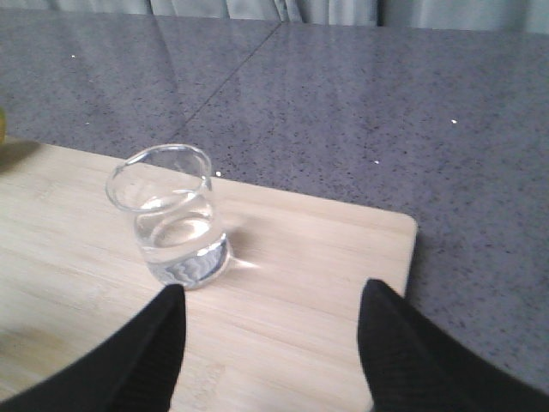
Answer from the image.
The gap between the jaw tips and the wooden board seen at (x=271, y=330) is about 8.2 centimeters.
